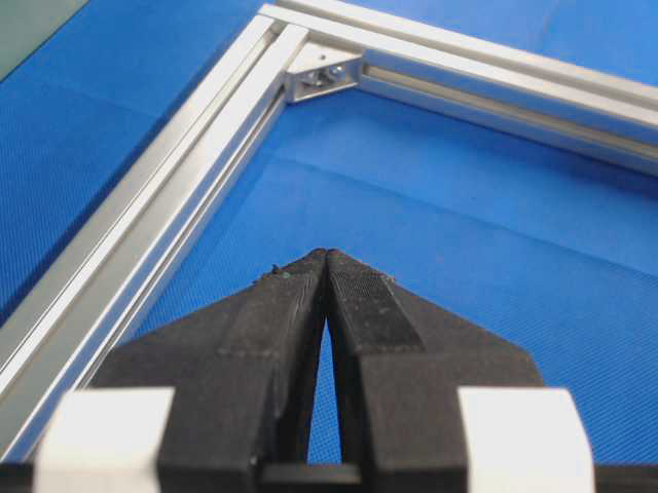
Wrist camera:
<question>Farther one, the surface at [278, 130] or the surface at [144, 386]?</question>
<answer>The surface at [278, 130]</answer>
<question>What's the camera depth reading for the surface at [84, 319]? Report lengths in centimeters.</question>
<answer>About 22.2cm</answer>
<question>Quick check: how far is the surface at [469, 242] from the surface at [581, 373]? Report lengths in centimeters.</question>
<answer>About 6.8cm</answer>
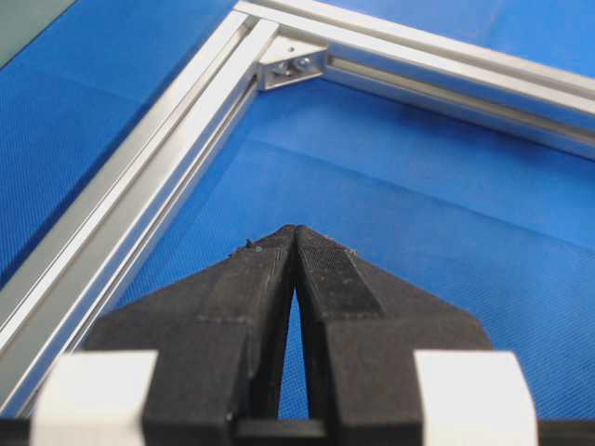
<question>Farther one, the surface at [325, 196] or the surface at [135, 79]?</question>
<answer>The surface at [135, 79]</answer>
<question>What's the camera depth reading for the surface at [18, 123]? Report lengths in centimeters.</question>
<answer>About 30.1cm</answer>
<question>Quick check: how far is the surface at [405, 403] from the surface at [325, 196]? Report lengths in centimeters.</question>
<answer>About 21.9cm</answer>
